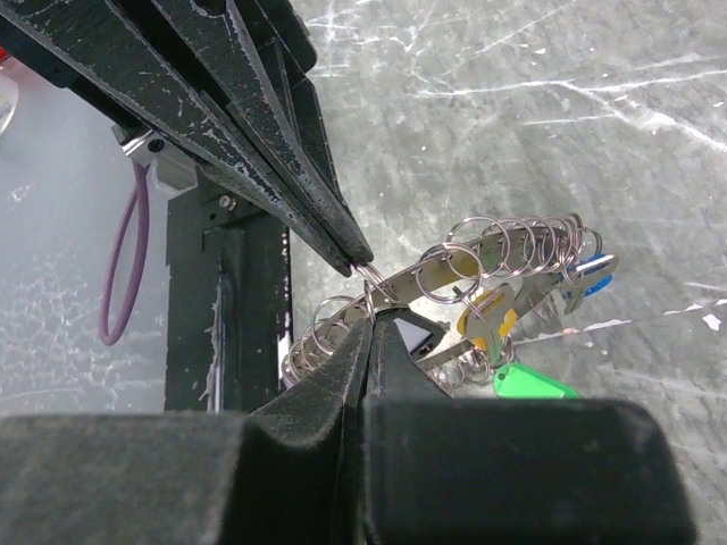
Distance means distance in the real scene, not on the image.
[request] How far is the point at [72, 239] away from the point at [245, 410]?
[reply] 0.299 m
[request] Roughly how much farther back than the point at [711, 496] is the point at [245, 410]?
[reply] 0.139 m
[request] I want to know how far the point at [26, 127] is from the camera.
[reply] 0.642 m
